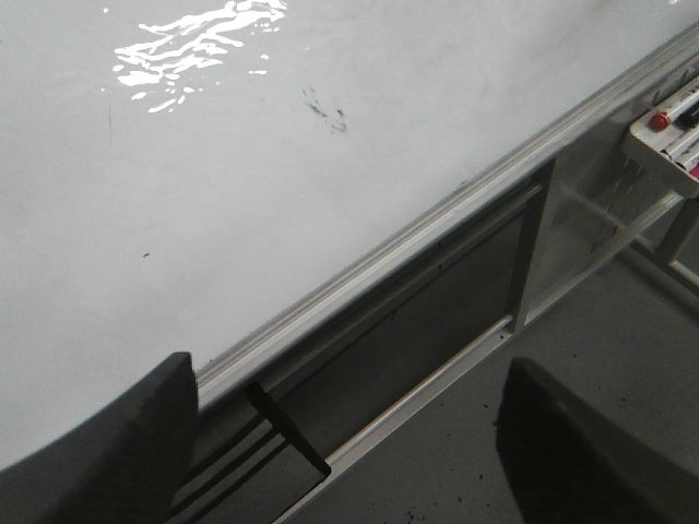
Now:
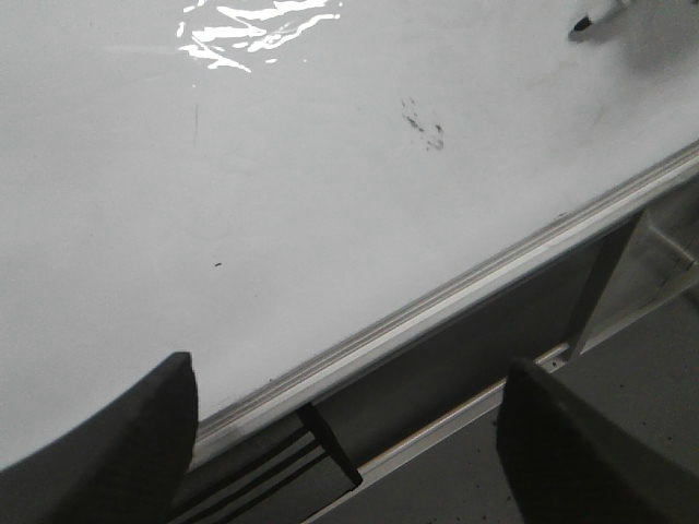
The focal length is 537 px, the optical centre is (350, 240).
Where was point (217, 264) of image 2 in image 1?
[145, 255]
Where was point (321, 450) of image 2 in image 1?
[281, 438]
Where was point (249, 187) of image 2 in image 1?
[167, 179]
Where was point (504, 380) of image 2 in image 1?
[456, 357]
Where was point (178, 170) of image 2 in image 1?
[97, 169]
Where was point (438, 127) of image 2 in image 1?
[339, 111]
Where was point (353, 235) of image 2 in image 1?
[273, 217]
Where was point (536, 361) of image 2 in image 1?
[485, 336]
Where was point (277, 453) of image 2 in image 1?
[237, 443]
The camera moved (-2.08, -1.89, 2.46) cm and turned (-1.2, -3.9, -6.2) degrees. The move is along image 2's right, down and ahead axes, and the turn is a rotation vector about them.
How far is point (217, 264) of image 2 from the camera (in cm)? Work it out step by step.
Match in image 1: (145, 255)
Lens distortion: small
With the camera's turn undone = (145, 255) rotated by (1.2, 3.9, 6.2) degrees = (186, 224)
Disparity in y = 224 - 264 = -40 px
Pixels from centre = 224 - 240 = -16 px
Depth = (focal length · move down - pixels from centre · move ahead) / disparity = (537 · (-1.89) - (-16) · 2.46) / (-40) = (-1014.93 - (-39.36)) / (-40) = -975.57 / (-40) = 24.4 cm
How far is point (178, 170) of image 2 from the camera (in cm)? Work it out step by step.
Match in image 1: (97, 169)
Lens distortion: small
With the camera's turn undone = (97, 169) rotated by (1.2, 3.9, 6.2) degrees = (149, 135)
Disparity in y = 135 - 170 = -35 px
Pixels from centre = 135 - 240 = -105 px
Depth = (focal length · move down - pixels from centre · move ahead) / disparity = (537 · (-1.89) - (-105) · 2.46) / (-35) = (-1014.93 - (-258.3)) / (-35) = -756.63 / (-35) = 21.6 cm
